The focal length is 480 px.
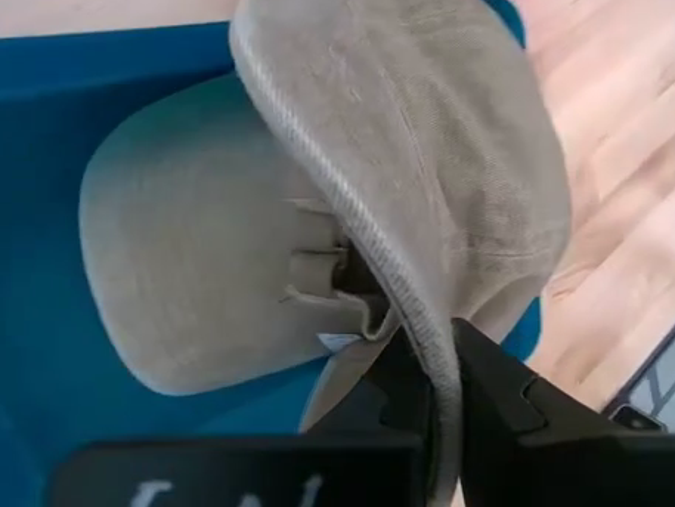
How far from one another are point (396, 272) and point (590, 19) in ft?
1.099

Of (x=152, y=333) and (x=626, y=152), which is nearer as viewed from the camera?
(x=152, y=333)

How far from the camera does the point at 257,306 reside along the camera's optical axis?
0.744ft

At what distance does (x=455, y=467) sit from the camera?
0.266ft

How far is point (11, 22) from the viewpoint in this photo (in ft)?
0.620

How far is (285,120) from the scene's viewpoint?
0.083 m

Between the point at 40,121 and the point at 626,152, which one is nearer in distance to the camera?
the point at 40,121

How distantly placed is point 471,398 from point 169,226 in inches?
6.89

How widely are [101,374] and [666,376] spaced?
2.849 m

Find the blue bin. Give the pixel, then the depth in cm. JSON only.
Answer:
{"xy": [6, 167], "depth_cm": 19.5}

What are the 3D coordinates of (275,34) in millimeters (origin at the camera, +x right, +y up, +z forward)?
(-12, 42, 95)

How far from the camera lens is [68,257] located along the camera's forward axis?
0.214m

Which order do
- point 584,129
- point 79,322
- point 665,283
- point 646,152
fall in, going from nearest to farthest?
point 79,322 → point 584,129 → point 646,152 → point 665,283

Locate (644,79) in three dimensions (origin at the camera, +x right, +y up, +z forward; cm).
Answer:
(24.7, 14.1, 35.7)

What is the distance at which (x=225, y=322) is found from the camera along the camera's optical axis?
22.9 centimetres

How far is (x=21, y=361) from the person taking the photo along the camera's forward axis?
21.3cm

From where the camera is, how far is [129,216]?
0.707ft

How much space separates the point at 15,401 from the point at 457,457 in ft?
0.678
